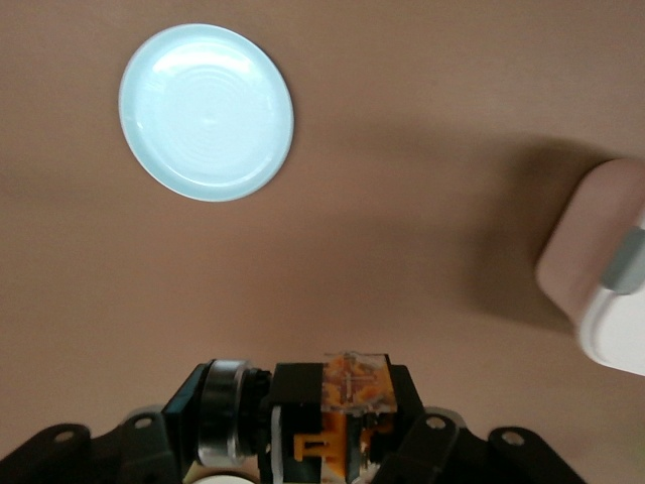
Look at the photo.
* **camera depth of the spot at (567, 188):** 49.9 centimetres
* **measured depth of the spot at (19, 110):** 42.6 centimetres
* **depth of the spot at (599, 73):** 45.0 centimetres
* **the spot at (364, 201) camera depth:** 49.0 centimetres
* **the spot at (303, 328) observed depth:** 55.3 centimetres
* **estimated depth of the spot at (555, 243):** 49.7 centimetres
